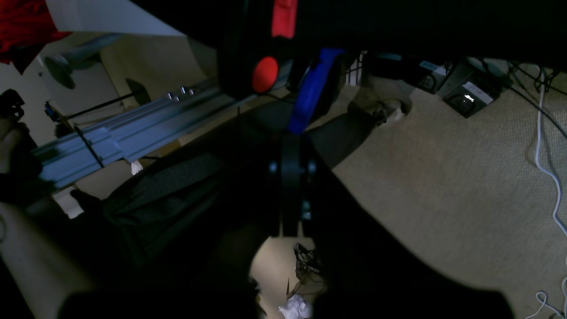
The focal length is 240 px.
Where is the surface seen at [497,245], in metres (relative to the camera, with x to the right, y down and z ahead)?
(0.811, 0.326, 0.923)

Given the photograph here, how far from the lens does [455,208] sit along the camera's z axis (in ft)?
3.168

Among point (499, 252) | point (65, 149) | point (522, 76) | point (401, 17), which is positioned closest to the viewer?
point (401, 17)

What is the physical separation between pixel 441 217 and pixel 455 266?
282 millimetres

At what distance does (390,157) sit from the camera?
1.050 meters

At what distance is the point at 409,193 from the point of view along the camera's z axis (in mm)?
1087

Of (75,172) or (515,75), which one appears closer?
(75,172)

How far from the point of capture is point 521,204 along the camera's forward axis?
2.625 ft

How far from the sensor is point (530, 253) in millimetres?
853

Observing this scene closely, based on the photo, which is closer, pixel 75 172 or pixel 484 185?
pixel 75 172

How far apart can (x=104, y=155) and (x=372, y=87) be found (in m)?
0.885

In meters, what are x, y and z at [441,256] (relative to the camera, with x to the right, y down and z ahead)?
(0.724, 0.447, 1.132)

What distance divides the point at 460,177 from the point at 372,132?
36.4 cm

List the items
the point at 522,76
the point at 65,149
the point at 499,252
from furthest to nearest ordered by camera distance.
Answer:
the point at 499,252 → the point at 522,76 → the point at 65,149

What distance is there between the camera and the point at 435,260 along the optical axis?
1170 millimetres

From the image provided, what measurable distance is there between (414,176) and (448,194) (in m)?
0.139

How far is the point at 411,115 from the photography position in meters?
0.895

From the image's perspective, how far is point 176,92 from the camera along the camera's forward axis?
0.448 metres

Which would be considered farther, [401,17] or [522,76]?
[522,76]

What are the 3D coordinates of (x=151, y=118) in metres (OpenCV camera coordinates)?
(-0.229, -0.072, 0.402)

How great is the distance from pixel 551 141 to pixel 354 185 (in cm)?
75.4

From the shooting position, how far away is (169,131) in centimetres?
41.6

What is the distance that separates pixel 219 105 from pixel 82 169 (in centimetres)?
24.3
